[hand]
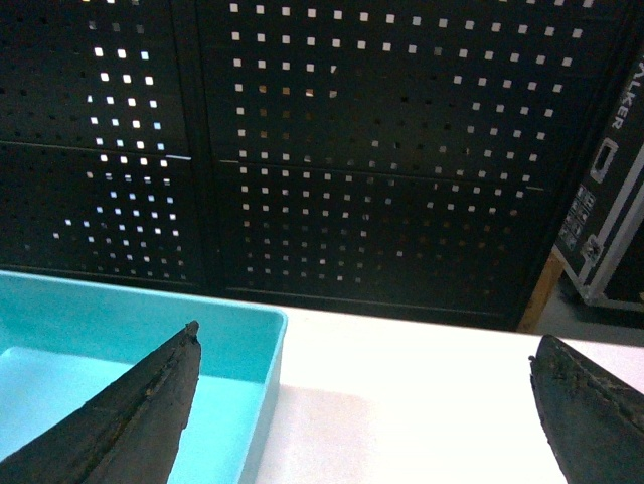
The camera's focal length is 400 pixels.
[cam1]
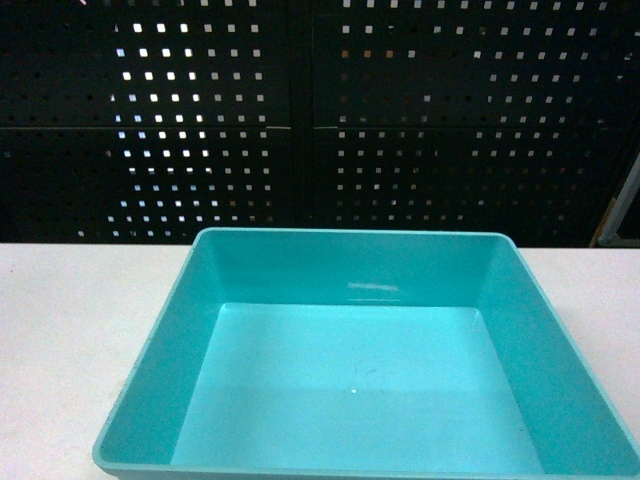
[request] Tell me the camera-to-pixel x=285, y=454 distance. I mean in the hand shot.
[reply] 36.6 centimeters
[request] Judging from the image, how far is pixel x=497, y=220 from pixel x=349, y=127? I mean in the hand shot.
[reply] 31.6 centimeters
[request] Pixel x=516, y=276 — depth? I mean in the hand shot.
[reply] 78.7 centimeters
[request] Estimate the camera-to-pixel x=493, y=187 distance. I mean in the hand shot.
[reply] 69.5 centimeters
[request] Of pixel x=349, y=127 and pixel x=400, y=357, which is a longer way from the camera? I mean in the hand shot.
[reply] pixel x=349, y=127
